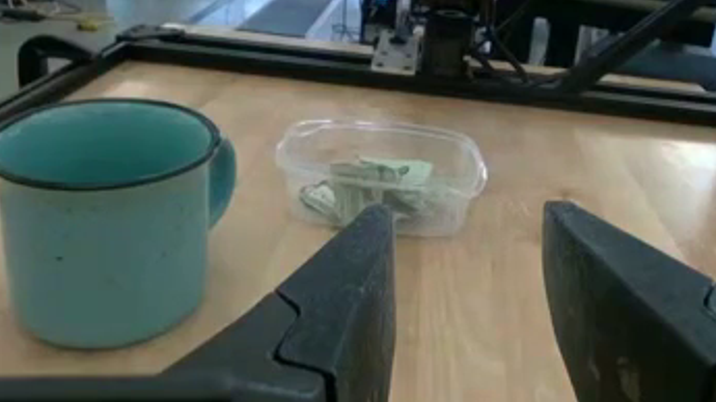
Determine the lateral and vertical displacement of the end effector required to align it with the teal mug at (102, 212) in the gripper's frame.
Left 14.4cm, down 9.0cm.
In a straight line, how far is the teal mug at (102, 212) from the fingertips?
23.7cm.
